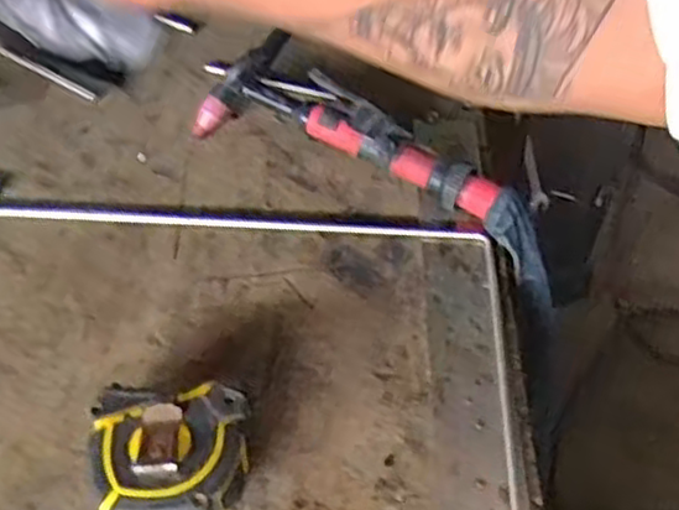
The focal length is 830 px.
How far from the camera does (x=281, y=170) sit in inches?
21.89

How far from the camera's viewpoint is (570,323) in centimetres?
135.2

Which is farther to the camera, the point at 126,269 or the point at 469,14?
the point at 126,269

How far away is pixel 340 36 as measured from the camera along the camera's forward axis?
38.5 cm

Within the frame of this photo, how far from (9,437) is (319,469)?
154mm

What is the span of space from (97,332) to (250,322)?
0.08 meters

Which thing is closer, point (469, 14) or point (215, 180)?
point (469, 14)

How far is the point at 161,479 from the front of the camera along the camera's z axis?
0.39 m

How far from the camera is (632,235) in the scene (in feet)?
4.53

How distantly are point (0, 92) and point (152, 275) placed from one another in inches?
7.49

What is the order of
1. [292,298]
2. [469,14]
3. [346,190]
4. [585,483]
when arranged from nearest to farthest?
1. [469,14]
2. [292,298]
3. [346,190]
4. [585,483]

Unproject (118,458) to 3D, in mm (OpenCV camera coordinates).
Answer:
(-99, 91, 400)

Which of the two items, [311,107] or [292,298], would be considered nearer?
[292,298]

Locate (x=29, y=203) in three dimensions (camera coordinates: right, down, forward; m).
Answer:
(-0.189, -0.033, 0.535)

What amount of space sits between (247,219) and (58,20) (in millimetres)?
170

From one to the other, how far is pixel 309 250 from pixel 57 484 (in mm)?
183

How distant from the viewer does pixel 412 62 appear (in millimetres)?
360

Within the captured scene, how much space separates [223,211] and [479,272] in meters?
0.17

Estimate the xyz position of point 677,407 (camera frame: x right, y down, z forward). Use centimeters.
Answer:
(53.0, 24.1, 128.4)

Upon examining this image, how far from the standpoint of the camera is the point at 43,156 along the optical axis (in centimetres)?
56.0

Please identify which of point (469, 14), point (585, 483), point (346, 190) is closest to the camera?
point (469, 14)

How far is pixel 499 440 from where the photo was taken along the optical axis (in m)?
0.43

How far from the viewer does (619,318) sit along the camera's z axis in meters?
1.40
